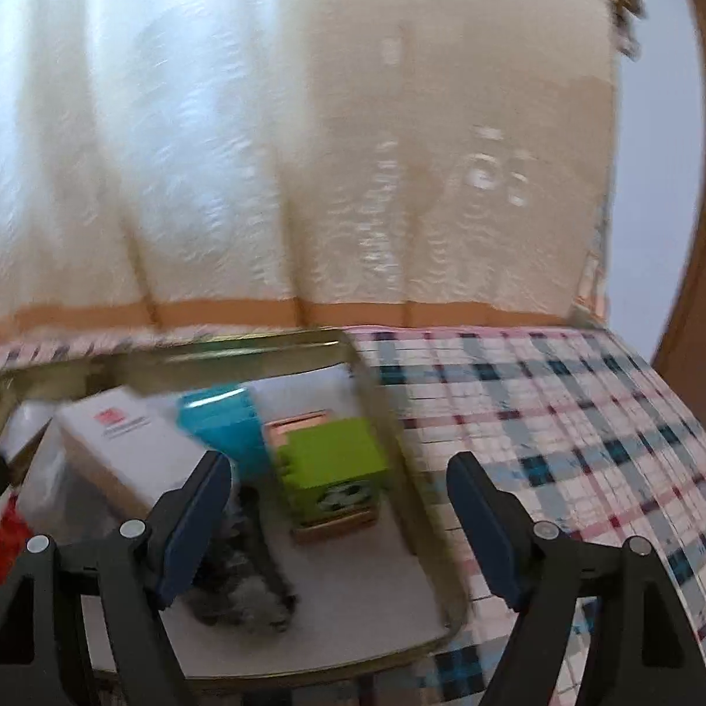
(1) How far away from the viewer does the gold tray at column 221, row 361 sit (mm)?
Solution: About 243 millimetres
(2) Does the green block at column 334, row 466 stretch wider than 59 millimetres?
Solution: No
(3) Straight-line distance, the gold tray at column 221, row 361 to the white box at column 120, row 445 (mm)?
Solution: About 123 millimetres
